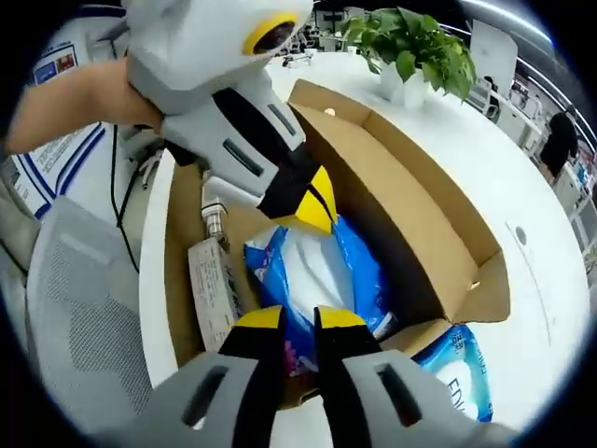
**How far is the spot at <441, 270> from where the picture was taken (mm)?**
Close to 106 millimeters.

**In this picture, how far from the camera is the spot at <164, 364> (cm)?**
The camera is 13.4 centimeters from the spot at <164, 364>.

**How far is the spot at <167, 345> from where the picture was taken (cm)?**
Estimated at 14.8 centimeters.

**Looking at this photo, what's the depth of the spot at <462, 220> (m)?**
It's roughly 0.179 meters from the lens.

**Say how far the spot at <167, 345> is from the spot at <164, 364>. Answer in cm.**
They're about 2.5 centimeters apart.

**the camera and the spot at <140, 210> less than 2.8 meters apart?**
yes

